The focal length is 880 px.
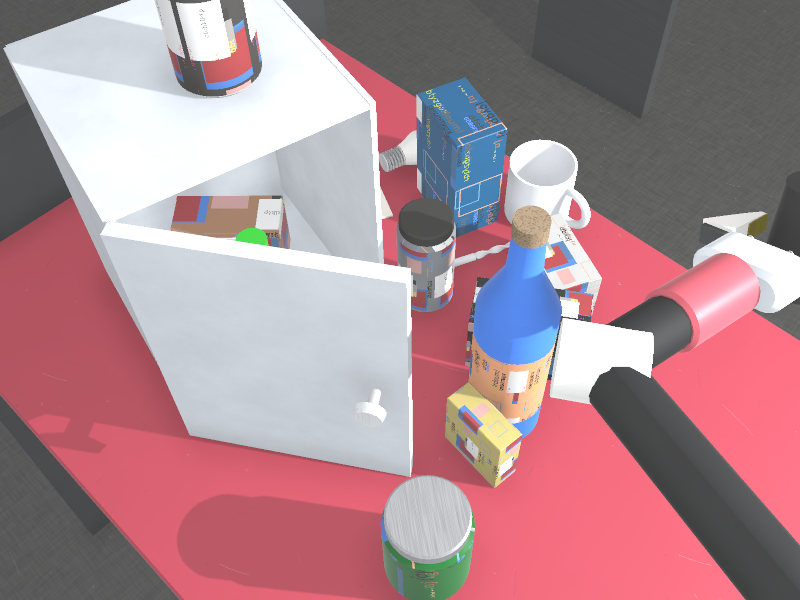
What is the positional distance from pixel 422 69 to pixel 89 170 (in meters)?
1.783

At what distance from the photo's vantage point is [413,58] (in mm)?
2400

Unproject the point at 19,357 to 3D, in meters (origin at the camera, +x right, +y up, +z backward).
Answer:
(-0.421, -0.064, -0.977)

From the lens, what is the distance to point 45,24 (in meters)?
2.517

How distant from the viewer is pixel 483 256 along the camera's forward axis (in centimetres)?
104.8

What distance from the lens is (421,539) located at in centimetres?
73.0

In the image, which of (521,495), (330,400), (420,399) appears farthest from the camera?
(420,399)

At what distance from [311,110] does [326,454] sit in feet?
1.133

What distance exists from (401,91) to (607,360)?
748 mm

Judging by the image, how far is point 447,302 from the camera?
3.287ft

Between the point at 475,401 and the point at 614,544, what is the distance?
0.190 meters

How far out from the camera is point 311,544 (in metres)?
0.846

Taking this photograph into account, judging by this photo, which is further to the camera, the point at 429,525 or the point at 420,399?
the point at 420,399

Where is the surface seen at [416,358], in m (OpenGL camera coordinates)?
(0.018, -0.064, -0.968)

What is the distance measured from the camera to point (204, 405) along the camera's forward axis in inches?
33.48

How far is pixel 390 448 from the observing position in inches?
33.07

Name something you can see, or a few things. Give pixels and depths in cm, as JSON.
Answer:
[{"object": "jar", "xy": [427, 251], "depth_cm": 91.2}]

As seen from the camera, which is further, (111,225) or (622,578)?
(622,578)
